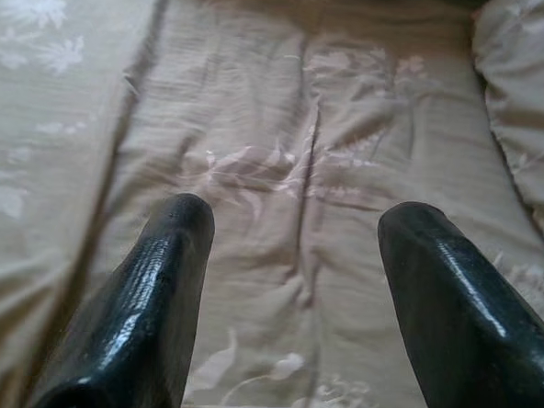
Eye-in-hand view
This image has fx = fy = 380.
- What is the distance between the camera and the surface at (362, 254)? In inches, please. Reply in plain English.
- Looking through the camera, the surface at (362, 254) is about 14.9 inches away.
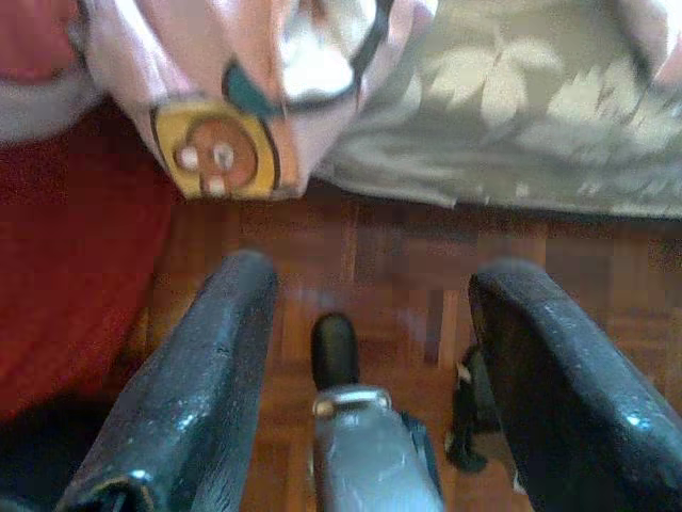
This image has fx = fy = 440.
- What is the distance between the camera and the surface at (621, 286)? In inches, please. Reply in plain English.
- Looking through the camera, the surface at (621, 286) is about 29.3 inches away.
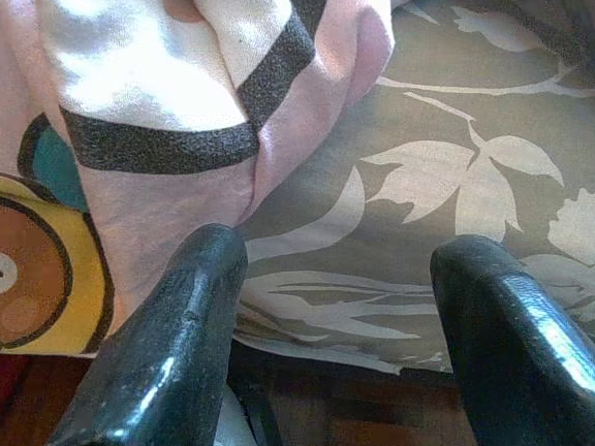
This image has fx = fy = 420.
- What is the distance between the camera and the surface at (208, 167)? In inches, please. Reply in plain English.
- Looking through the camera, the surface at (208, 167) is about 4.1 inches away.
